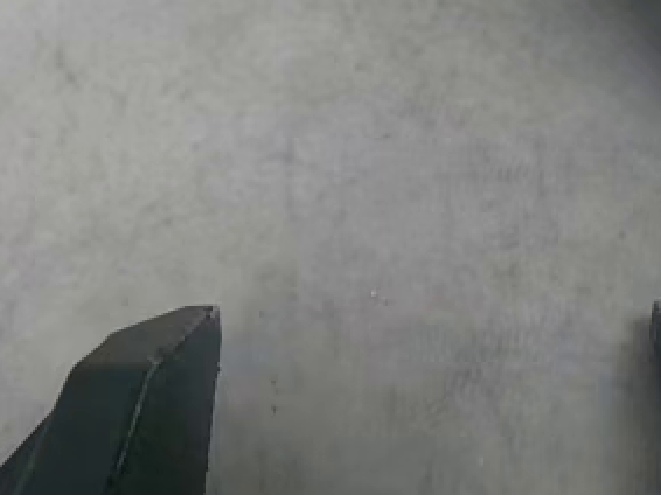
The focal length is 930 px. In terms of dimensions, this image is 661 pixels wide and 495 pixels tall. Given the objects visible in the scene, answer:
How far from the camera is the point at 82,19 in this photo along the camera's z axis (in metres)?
0.15

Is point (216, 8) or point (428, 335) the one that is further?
point (216, 8)

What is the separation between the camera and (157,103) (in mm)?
139

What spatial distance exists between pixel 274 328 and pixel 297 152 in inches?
1.14

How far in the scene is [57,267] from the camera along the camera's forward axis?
4.81 inches

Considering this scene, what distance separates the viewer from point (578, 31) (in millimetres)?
137

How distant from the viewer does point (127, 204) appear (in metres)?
0.13

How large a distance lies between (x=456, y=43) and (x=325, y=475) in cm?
7.0

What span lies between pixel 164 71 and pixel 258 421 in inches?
2.49

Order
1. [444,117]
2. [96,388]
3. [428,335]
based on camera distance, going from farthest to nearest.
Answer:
[444,117], [428,335], [96,388]

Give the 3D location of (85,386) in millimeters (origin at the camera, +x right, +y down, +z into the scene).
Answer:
(-23, 13, 86)

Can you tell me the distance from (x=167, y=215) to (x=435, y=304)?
0.04 metres

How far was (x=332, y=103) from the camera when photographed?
0.440 ft

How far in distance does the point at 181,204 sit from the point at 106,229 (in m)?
0.01

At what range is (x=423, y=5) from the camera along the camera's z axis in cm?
14.5

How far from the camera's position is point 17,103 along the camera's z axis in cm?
14.3

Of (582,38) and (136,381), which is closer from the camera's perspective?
(136,381)

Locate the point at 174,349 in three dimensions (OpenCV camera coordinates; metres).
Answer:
(-0.016, 0.011, 0.097)

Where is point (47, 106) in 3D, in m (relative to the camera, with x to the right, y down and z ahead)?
(-0.043, -0.022, 0.141)

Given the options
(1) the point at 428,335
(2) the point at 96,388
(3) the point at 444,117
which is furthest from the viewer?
(3) the point at 444,117

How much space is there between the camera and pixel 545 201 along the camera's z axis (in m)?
0.12

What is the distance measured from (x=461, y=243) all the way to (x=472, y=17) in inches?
1.74

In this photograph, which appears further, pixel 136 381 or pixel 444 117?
pixel 444 117
